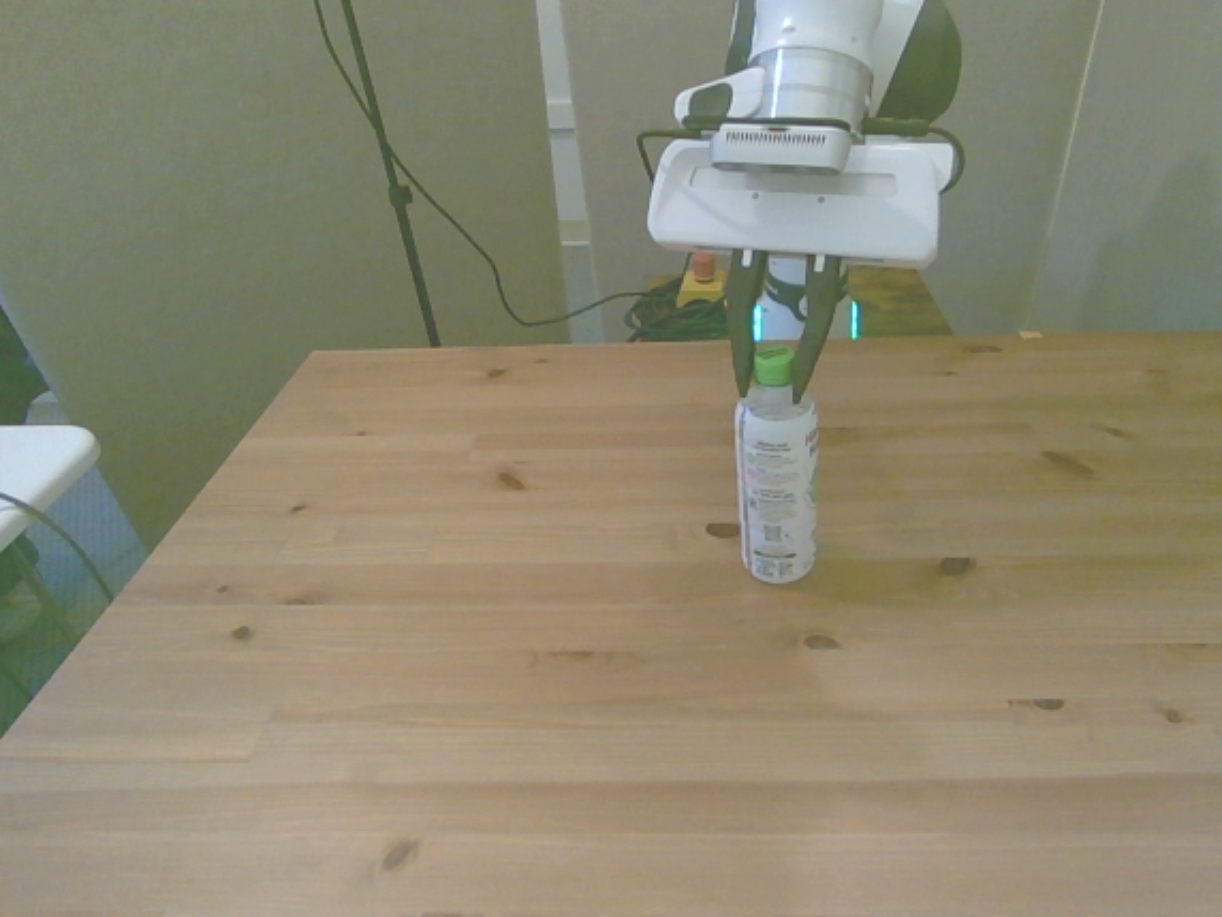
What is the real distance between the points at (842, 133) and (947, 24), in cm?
16.0
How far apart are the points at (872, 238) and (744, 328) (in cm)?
10.3
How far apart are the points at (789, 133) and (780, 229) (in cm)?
6.2
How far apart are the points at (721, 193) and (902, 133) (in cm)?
12.6
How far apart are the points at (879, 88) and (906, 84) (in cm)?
2.0
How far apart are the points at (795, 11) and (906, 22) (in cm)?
13.0
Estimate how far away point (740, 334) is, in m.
0.58
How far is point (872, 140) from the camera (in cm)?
55.0
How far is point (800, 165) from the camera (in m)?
0.56
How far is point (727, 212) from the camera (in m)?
0.58
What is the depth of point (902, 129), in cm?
55.5
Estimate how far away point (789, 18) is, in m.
0.55
